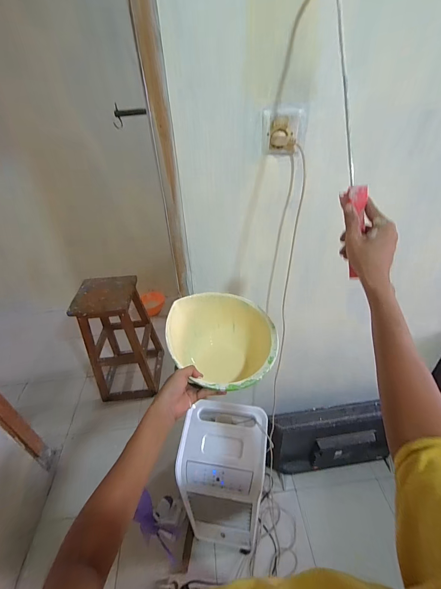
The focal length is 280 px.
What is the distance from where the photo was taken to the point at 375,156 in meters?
0.709

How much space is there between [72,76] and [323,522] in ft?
8.990

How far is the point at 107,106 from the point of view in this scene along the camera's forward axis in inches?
72.68

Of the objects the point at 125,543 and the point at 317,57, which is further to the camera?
the point at 125,543

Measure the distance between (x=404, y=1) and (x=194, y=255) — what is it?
2.160ft

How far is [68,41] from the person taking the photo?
157.0cm

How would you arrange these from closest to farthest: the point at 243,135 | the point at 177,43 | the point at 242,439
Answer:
the point at 177,43
the point at 243,135
the point at 242,439

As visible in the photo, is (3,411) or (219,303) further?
(3,411)

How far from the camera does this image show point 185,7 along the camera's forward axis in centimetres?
47.7

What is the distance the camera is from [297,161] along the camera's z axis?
0.661 metres

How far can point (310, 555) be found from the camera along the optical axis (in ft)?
3.978

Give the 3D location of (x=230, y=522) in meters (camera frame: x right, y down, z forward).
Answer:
(0.043, 0.993, 1.226)

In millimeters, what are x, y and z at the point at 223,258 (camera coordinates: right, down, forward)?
(9, -103, 797)

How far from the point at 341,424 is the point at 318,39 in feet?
4.193

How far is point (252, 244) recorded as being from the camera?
78.6 cm

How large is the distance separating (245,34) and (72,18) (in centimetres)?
165.6

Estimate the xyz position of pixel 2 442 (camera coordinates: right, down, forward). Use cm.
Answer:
(-82.6, 55.9, 106.1)

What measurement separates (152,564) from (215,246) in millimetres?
1370

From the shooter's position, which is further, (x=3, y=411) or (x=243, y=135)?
(x=3, y=411)

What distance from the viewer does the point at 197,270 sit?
80.6cm

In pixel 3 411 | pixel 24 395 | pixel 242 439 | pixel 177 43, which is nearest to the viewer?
pixel 177 43

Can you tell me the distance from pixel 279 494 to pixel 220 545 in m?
0.334

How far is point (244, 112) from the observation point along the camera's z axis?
0.586m
